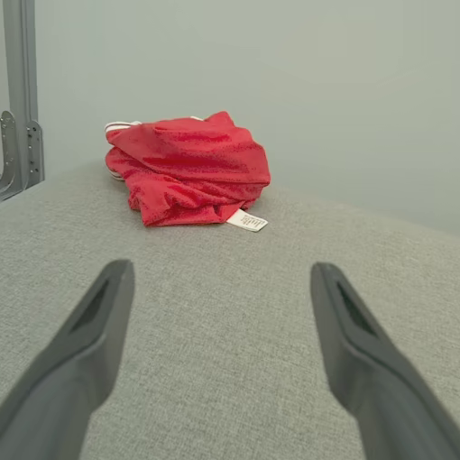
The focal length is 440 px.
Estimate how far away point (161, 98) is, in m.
0.812
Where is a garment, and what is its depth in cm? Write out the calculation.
Position in the image: (188, 161)
Endpoints: (121, 177), (266, 162)
Apparent span = sqrt((266 - 121)**2 + (177 - 162)**2) = 146 px
True span ~ 13.5 cm
Depth = focal length * true span / apparent span = 440 * 13.5 / 146 = 40.7 cm
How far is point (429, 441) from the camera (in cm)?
6.2
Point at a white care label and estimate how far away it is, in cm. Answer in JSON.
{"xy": [249, 222], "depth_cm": 39.8}
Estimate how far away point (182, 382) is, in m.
0.242
